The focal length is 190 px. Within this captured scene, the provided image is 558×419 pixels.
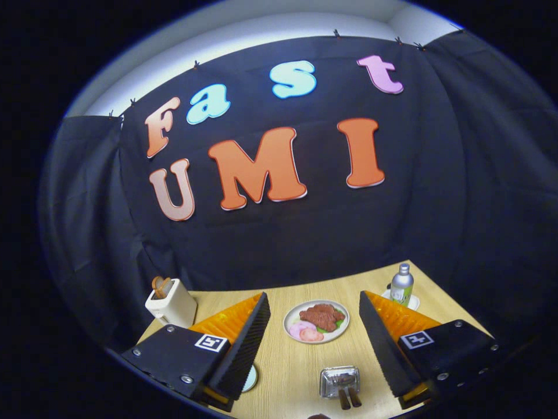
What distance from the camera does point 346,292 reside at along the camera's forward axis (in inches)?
22.62

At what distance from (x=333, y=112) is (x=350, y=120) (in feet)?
0.23

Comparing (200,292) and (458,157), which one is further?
(200,292)

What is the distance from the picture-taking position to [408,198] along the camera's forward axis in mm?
648

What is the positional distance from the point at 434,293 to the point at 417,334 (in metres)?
0.58

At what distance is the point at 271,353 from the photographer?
380 millimetres

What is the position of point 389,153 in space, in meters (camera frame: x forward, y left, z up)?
(0.610, -0.411, 0.252)

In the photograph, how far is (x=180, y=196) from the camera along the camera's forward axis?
80.4 cm

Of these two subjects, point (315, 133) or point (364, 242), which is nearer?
point (315, 133)

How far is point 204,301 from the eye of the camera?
71.0cm

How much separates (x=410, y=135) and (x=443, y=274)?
86.6 cm

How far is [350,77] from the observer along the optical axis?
544 millimetres

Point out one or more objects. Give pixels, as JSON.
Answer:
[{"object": "wire cutlery holder", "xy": [339, 381]}, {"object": "wooden table", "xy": [292, 366]}]

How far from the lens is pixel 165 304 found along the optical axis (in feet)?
1.51

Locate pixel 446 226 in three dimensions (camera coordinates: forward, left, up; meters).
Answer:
(0.633, -0.770, -0.085)

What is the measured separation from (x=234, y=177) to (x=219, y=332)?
2.295 ft

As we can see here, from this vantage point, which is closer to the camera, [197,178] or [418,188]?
[418,188]

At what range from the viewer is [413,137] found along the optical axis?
0.57 metres
